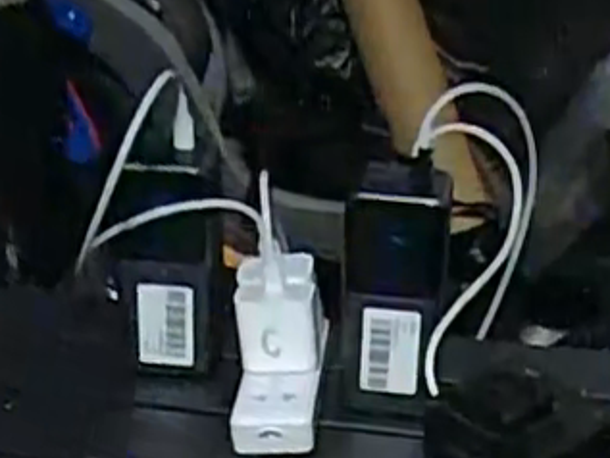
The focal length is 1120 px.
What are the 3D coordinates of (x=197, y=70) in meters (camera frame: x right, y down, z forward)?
(-0.120, -0.178, 1.276)

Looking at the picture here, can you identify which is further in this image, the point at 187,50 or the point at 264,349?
the point at 187,50

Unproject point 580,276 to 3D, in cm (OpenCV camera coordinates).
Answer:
(33.1, 5.6, 132.8)

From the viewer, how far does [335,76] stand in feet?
4.349

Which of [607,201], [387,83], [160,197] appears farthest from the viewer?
[387,83]

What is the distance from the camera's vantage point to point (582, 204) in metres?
1.223

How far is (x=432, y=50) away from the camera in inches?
48.98

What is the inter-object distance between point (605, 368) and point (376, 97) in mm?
459

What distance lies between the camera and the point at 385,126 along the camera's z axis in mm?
1453

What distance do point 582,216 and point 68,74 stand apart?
0.602 m

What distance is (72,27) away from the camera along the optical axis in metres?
1.241

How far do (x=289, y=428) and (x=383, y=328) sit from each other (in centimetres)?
7.2

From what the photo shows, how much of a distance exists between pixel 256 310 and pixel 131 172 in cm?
9.7

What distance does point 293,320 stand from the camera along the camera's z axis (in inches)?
23.64

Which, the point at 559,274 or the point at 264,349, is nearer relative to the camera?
the point at 264,349

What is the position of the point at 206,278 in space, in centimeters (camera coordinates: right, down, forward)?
(-5.3, 2.7, 61.4)

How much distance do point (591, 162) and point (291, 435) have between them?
0.689 metres

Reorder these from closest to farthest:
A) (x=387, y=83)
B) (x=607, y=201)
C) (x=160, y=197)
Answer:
(x=160, y=197) < (x=607, y=201) < (x=387, y=83)

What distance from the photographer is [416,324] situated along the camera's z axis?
0.583 metres

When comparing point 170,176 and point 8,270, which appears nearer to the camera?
point 170,176

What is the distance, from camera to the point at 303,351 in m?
0.604

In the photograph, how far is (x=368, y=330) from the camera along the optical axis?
589mm

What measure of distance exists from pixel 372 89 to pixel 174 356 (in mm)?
789
